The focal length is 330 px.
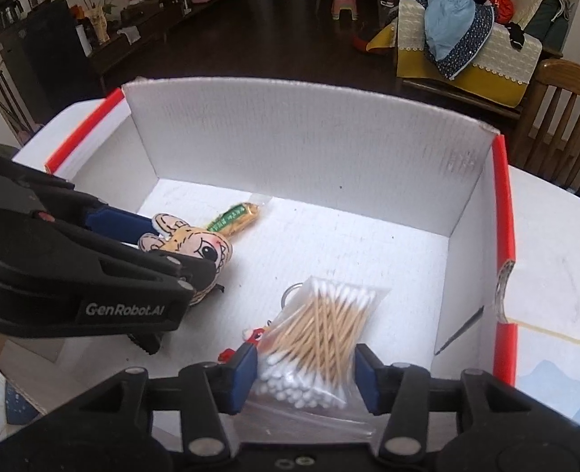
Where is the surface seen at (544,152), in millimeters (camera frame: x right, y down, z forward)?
(680, -251, 693)

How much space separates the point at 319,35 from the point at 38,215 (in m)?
2.66

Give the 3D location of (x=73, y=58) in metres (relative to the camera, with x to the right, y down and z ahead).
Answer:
(-1.460, -1.240, 1.665)

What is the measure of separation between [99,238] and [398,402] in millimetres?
110

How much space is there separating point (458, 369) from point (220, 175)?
0.23 m

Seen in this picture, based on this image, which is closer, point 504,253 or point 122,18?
point 504,253

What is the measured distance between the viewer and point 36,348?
0.617ft

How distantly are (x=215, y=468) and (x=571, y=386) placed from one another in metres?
0.27

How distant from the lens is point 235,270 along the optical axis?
0.806ft

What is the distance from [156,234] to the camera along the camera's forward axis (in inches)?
7.90

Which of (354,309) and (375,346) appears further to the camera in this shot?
(375,346)

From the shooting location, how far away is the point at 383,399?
0.09 metres

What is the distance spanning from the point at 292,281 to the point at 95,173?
0.574 feet

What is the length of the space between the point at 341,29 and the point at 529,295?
274.7 cm

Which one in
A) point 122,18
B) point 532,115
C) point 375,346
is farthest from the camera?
point 122,18

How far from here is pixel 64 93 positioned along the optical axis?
1.71 metres

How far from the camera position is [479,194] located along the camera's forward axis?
0.598 feet

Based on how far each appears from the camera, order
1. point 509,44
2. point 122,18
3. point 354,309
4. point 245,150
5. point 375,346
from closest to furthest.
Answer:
point 354,309 → point 375,346 → point 245,150 → point 509,44 → point 122,18

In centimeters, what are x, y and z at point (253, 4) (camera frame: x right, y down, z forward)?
(-42.9, -255.9, 301.4)

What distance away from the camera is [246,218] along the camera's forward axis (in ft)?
0.84

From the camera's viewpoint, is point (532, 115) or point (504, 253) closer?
point (504, 253)

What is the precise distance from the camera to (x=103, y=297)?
8.6 centimetres

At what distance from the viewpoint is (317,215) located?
10.59 inches
